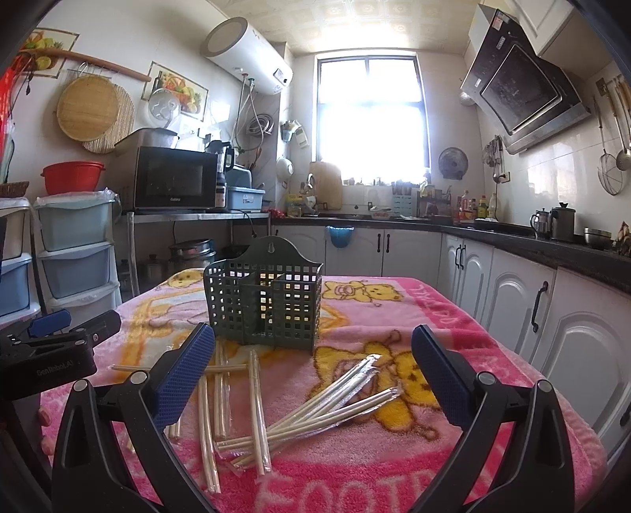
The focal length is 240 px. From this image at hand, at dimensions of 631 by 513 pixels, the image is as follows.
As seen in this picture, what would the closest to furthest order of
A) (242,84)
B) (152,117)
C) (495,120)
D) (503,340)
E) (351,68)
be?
(503,340) → (152,117) → (495,120) → (242,84) → (351,68)

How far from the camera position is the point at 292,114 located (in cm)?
217.7

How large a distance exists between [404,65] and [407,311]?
2.76 meters

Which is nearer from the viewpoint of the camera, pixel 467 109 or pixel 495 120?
pixel 495 120

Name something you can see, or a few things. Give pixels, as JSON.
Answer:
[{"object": "dark counter", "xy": [566, 256]}]

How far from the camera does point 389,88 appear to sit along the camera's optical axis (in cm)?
197.8

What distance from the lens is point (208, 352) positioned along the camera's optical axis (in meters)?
0.10

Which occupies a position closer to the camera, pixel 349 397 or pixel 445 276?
pixel 349 397

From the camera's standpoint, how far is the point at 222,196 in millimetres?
1244

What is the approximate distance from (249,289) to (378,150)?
2.21 metres

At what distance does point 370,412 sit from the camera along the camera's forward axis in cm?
20.9

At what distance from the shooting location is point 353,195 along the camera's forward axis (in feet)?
7.11

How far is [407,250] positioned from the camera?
1555 millimetres

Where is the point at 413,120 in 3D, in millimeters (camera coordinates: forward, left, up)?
(1961, -992, 1381)

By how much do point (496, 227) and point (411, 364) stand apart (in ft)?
3.44

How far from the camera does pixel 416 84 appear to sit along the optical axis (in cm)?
187.8

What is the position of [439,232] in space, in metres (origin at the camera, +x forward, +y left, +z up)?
(1.476, -0.851, 0.184)

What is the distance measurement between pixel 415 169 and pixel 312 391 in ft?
7.39
